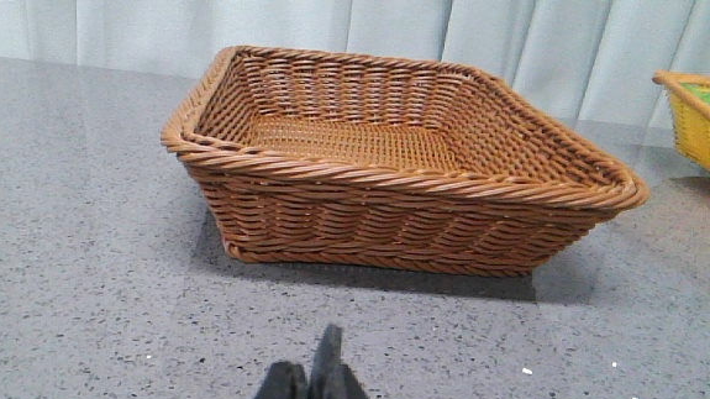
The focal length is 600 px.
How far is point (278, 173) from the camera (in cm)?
26.8
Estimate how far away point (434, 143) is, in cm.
54.7
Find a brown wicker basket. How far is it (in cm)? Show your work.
Pixel: (389, 216)
Endpoints: (168, 149), (636, 175)
Size in the image = √((636 - 168)² + (175 - 149)²) = 469 px
True size ≈ 23.2 cm
Distance = focal length × true size / size in the image = 600 × 23.2 / 469 = 29.7 cm
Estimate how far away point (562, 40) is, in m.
0.740
